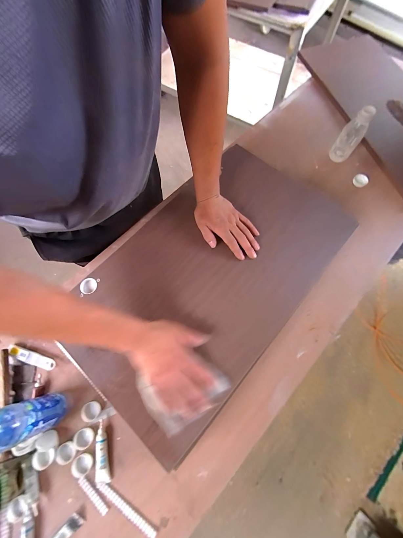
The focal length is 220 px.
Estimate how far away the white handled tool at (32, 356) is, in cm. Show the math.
Opposite edges: (7, 349), (55, 365)
True size across the view ≈ 12.0 cm
Size in pixels = √((55 - 7)² + (365 - 349)²) = 51 px
Distance = focal length × true size / size in pixels = 220 × 12.0 / 51 = 51.8 cm
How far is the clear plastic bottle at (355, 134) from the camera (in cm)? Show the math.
Opposite edges: (371, 105), (333, 162)
True size across the view ≈ 19.5 cm
Size in pixels = √((371 - 333)² + (162 - 105)²) = 69 px
Distance = focal length × true size / size in pixels = 220 × 19.5 / 69 = 62.2 cm
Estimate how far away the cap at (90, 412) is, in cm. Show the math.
Opposite edges: (91, 401), (91, 423)
True size across the view ≈ 4.8 cm
Size in pixels = 423 - 401 = 22 px
Distance = focal length × true size / size in pixels = 220 × 4.8 / 22 = 48.0 cm
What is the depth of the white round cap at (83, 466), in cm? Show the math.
Opposite edges: (82, 453), (82, 478)
True size across the view ≈ 5.1 cm
Size in pixels = 478 - 453 = 25 px
Distance = focal length × true size / size in pixels = 220 × 5.1 / 25 = 44.9 cm
